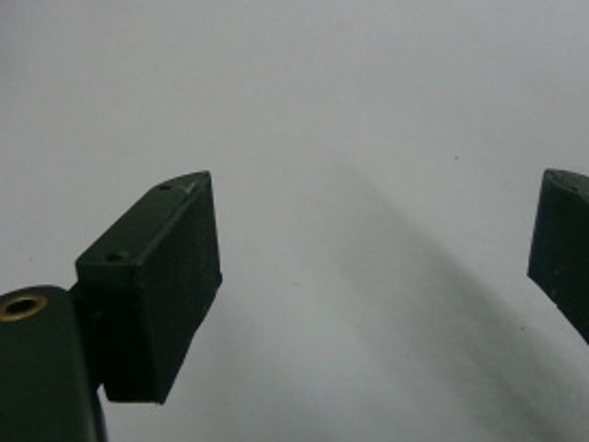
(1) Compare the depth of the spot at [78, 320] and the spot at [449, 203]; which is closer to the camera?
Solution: Going with the spot at [78, 320].
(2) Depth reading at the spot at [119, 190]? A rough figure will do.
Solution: Its depth is about 18 cm.
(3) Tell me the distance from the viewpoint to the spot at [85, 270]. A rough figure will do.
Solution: That's 7 cm.
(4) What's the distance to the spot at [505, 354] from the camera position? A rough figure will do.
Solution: About 12 cm.
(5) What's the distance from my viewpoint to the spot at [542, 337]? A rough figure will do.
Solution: Somewhere near 12 cm.
